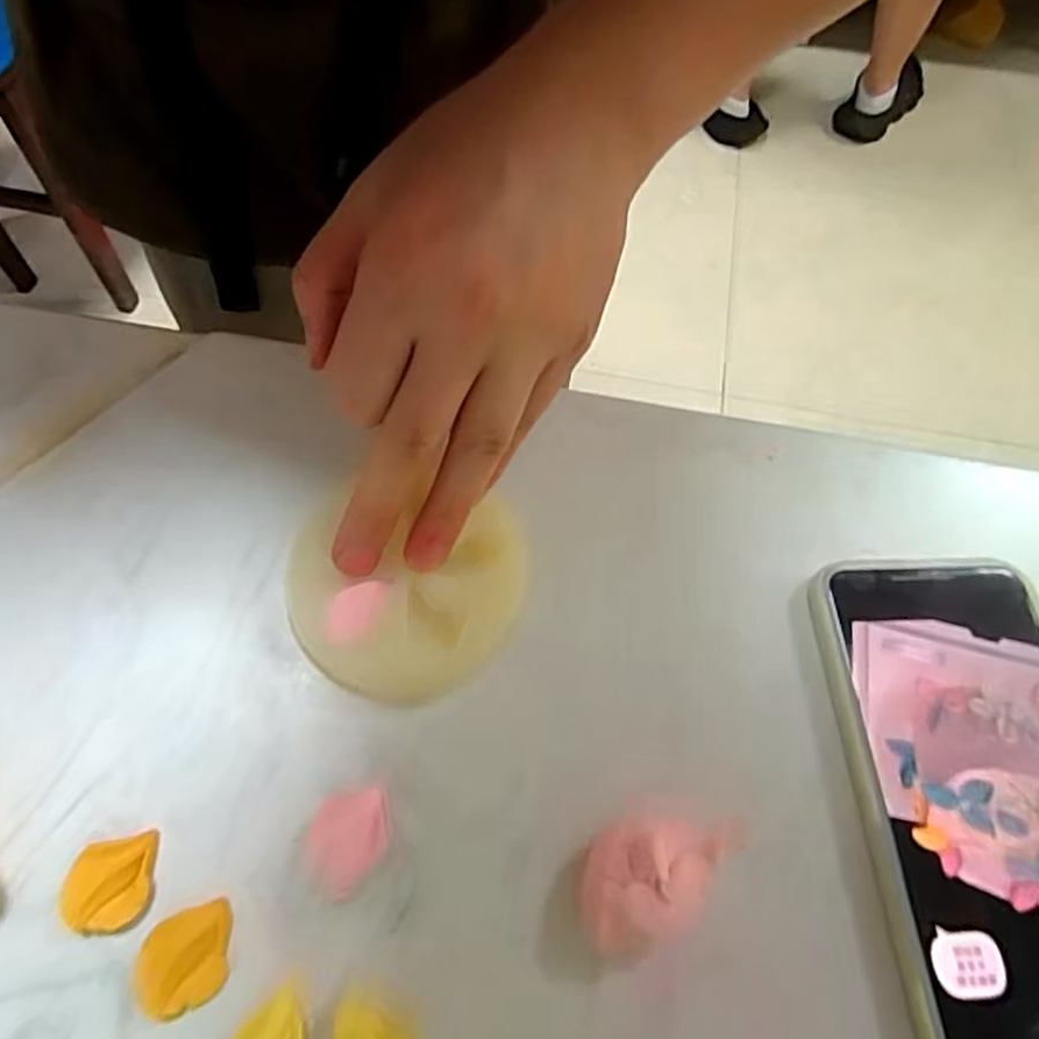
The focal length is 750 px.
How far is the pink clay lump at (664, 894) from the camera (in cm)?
21.9
